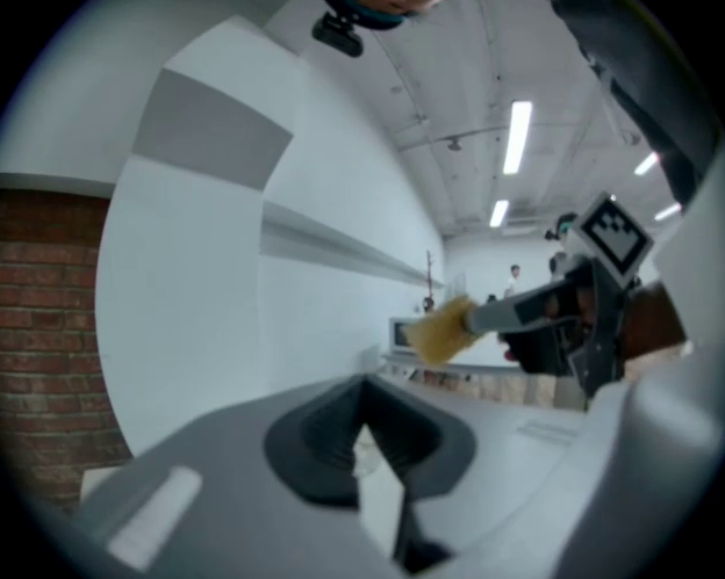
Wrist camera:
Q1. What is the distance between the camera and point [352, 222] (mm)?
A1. 920 mm

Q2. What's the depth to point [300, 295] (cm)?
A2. 78.4 cm

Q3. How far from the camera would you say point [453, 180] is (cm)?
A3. 279.5 cm

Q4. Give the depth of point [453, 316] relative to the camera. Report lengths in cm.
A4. 16.3 cm

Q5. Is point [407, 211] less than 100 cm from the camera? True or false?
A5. false

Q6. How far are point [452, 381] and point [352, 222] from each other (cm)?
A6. 238.2 cm

